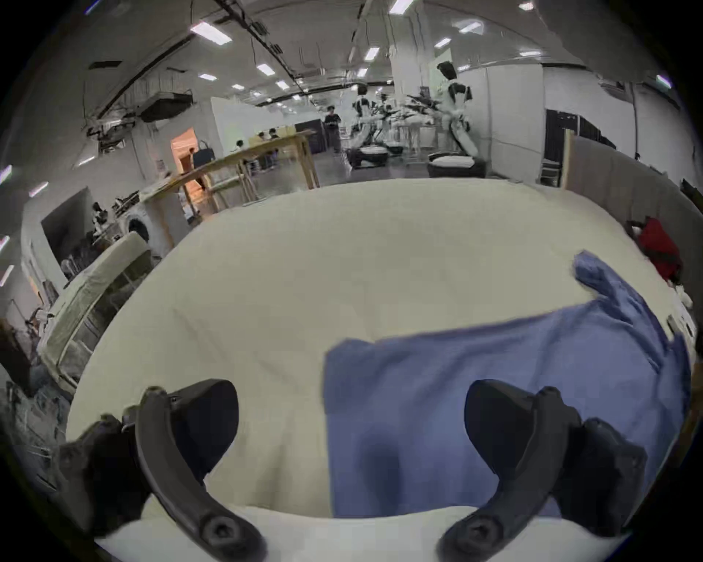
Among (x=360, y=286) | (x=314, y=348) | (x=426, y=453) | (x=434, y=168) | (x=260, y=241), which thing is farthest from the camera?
(x=434, y=168)

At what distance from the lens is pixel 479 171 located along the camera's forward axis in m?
1.864

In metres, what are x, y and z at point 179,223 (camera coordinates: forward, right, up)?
(1.840, -2.028, 0.690)

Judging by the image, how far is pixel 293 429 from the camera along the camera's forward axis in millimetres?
155

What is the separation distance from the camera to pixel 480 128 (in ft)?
7.257

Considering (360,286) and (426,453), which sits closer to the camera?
(426,453)

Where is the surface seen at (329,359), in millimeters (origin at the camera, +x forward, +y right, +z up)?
(210, -24, -82)

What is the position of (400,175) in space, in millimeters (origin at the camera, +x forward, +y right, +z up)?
(2564, 663, 1452)

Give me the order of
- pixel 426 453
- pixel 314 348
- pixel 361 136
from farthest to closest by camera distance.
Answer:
1. pixel 361 136
2. pixel 314 348
3. pixel 426 453

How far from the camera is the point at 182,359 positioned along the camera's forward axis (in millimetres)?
228

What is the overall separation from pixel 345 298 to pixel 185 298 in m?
0.350

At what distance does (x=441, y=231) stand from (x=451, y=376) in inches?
11.68

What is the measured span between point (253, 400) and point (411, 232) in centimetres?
37.7

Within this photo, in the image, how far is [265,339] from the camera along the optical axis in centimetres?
24.3

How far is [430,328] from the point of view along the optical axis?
0.221 metres

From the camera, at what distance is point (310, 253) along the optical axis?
0.390 metres

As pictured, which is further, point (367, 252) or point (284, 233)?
point (284, 233)

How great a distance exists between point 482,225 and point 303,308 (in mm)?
397

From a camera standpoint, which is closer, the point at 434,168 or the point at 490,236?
the point at 490,236

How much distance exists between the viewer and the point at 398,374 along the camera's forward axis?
0.183 metres

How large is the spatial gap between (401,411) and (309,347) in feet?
0.400

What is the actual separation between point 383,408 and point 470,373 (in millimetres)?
91

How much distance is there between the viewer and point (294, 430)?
154 millimetres
